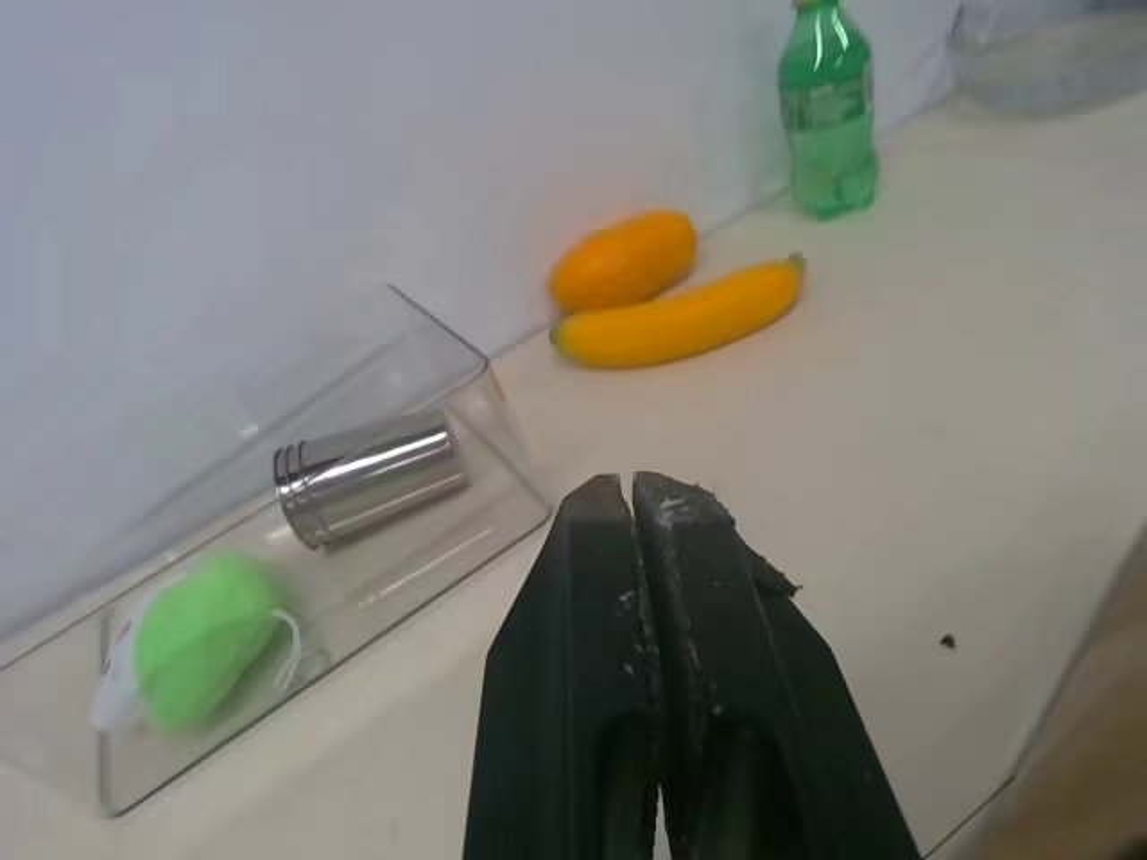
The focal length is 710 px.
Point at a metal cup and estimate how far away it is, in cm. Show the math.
Position in the image: (368, 479)
Edges: (279, 506), (458, 446)
Size in pixels = sqrt((458 - 279)^2 + (506 - 446)^2) = 189 px
True size: about 9.6 cm
Depth = focal length * true size / size in pixels = 710 * 9.6 / 189 = 36.1 cm
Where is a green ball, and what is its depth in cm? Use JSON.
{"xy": [203, 635], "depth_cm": 30.9}
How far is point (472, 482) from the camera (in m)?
0.396
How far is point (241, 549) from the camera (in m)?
0.399
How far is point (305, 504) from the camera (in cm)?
36.4
